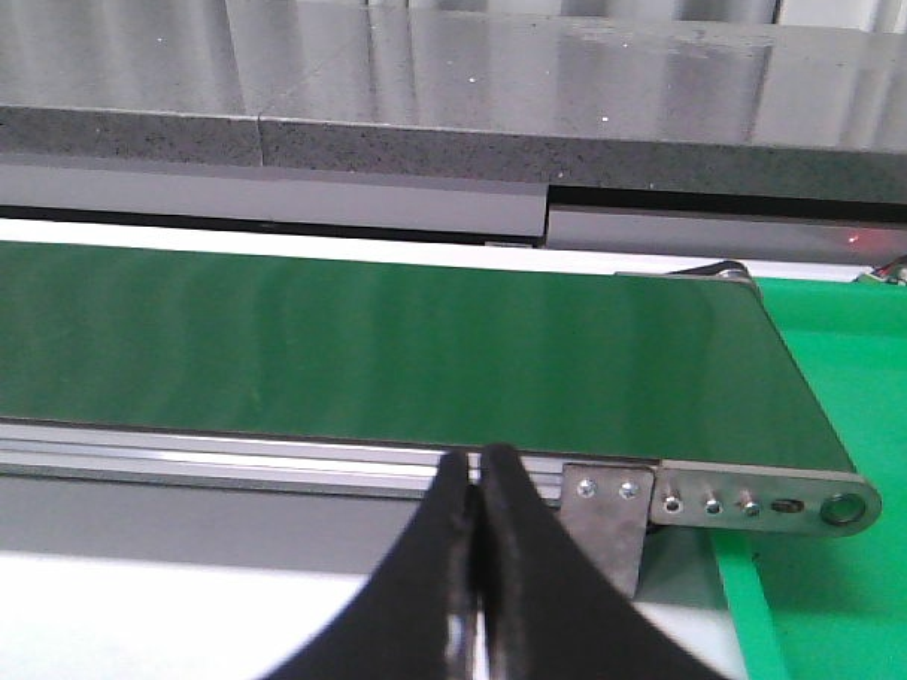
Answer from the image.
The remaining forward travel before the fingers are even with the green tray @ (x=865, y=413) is 270 millimeters.
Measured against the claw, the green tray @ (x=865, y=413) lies right.
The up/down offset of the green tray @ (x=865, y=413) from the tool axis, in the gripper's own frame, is 131 millimeters down.
